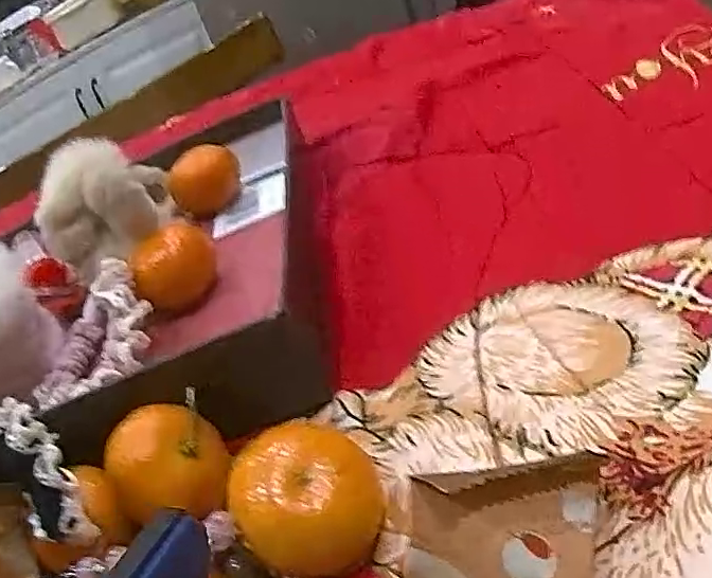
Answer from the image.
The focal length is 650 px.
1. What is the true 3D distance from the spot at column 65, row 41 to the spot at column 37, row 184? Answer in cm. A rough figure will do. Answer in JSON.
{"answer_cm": 112}
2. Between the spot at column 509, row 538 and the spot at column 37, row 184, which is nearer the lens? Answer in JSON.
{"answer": "spot at column 509, row 538"}
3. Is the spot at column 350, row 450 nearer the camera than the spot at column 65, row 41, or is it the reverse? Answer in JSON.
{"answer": "spot at column 350, row 450"}
